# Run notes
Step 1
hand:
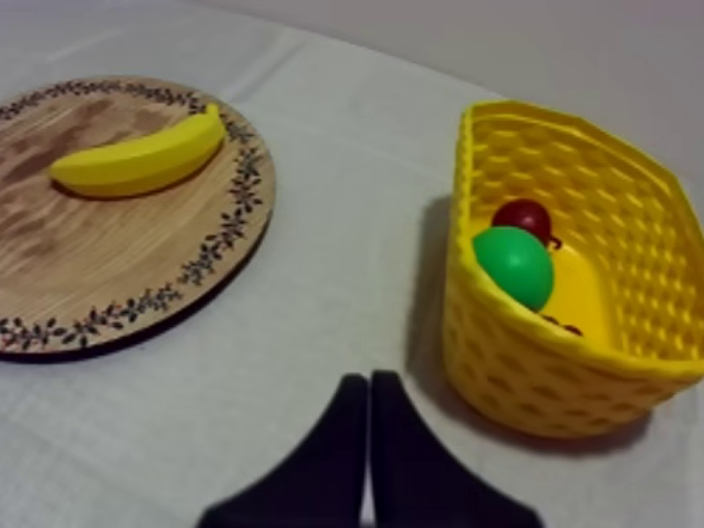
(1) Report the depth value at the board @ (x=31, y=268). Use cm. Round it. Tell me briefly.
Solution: 31 cm or so.
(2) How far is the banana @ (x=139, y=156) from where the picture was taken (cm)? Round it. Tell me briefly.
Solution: Depth: 35 cm.
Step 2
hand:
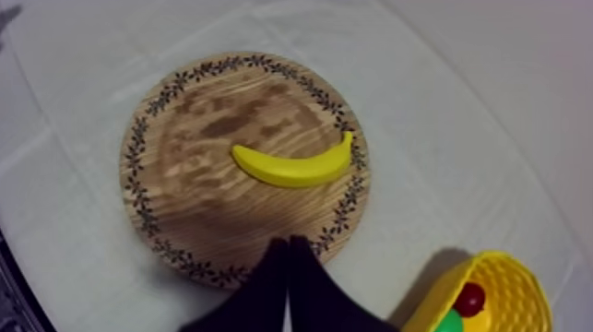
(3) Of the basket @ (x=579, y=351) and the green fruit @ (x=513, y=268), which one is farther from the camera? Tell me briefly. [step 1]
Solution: It would be the green fruit.
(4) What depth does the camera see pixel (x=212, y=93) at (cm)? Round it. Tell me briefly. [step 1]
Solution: It's about 48 cm away.
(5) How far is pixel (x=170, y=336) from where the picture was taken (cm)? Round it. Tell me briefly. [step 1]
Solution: Looks like 30 cm.
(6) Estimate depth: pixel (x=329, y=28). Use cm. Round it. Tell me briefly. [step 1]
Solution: Roughly 61 cm.
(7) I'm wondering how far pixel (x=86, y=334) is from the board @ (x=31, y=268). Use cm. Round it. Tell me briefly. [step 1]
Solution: Best guess: 7 cm.
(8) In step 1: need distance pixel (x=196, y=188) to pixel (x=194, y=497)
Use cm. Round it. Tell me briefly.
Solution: I'd say 22 cm.
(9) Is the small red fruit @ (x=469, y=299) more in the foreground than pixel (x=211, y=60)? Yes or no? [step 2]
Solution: yes
